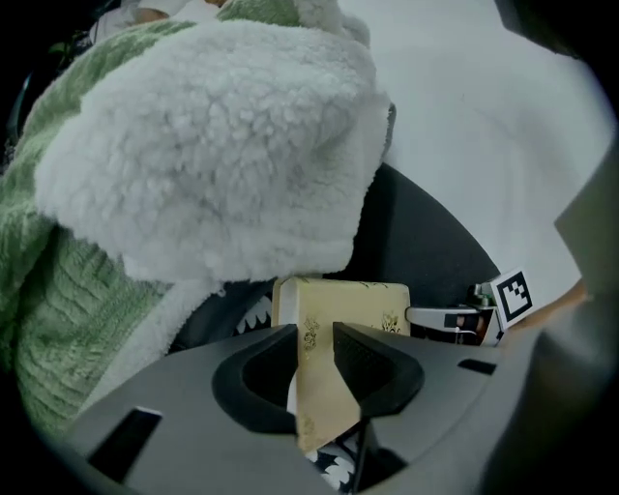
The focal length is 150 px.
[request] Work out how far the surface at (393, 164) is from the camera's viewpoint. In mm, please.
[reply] ~316 millimeters.
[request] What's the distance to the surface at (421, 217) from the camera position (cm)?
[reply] ~25.9 centimeters.
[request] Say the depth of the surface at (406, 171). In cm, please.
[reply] ~30.3 centimeters.
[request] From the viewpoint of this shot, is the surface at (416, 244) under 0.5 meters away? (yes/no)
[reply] Yes.
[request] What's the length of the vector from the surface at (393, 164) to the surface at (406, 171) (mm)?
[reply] ~39 millimeters.
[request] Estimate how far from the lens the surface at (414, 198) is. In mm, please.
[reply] ~266 millimeters.
